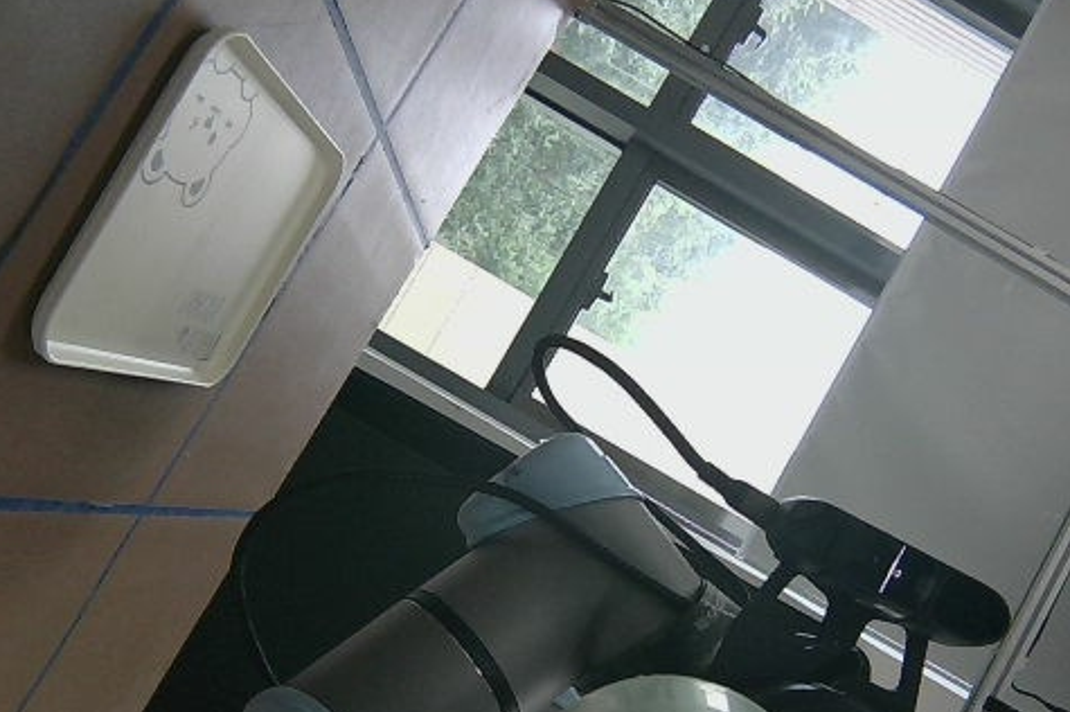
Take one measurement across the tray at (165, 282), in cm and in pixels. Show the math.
True size ≈ 22.4 cm
Edges: (113, 370), (285, 82)
Size in the image = √((285 − 113)² + (370 − 82)²) = 335 px
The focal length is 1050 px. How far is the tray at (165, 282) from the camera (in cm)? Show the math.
Depth = focal length × true size ÷ size in the image = 1050 × 22.4 ÷ 335 = 70.2 cm
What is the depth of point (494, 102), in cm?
128.3
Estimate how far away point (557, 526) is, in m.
0.45
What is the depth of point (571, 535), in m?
0.45
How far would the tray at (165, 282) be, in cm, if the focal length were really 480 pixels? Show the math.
Depth = focal length × true size ÷ size in the image = 480 × 22.4 ÷ 335 = 32.1 cm
